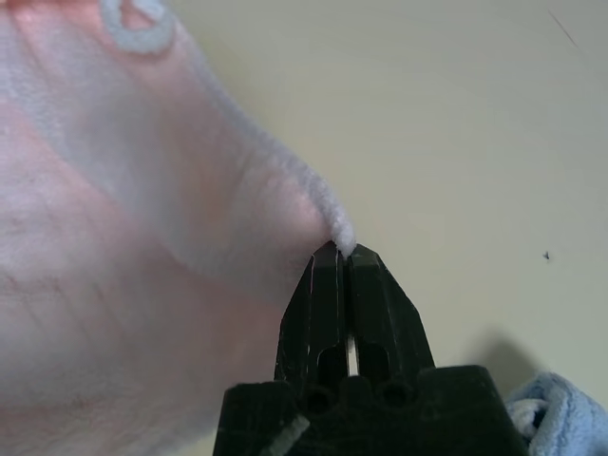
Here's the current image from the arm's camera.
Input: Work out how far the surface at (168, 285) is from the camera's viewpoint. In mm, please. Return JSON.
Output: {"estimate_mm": 165}
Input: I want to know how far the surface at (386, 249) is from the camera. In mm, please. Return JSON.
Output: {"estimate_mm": 220}
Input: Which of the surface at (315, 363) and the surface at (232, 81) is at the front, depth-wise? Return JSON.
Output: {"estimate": "surface at (315, 363)"}
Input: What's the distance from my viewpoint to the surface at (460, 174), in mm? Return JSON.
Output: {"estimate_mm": 257}
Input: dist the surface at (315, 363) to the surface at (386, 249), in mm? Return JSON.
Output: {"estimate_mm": 152}
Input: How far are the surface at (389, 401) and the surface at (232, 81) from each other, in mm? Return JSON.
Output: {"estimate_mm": 191}
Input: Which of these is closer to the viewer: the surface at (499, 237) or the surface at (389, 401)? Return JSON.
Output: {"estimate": "surface at (389, 401)"}
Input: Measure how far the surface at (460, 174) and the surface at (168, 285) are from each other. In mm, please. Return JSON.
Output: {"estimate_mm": 202}
